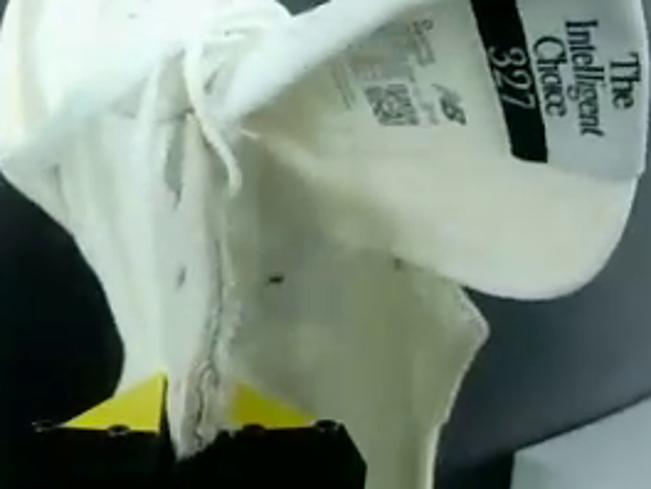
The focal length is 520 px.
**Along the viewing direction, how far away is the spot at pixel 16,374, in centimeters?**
18.3

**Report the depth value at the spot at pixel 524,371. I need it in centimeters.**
25.4

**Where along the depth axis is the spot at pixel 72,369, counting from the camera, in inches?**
7.5

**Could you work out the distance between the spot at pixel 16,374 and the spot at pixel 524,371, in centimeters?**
24.0

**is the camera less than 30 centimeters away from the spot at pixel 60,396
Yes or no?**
yes

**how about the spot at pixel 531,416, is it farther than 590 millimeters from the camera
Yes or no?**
no

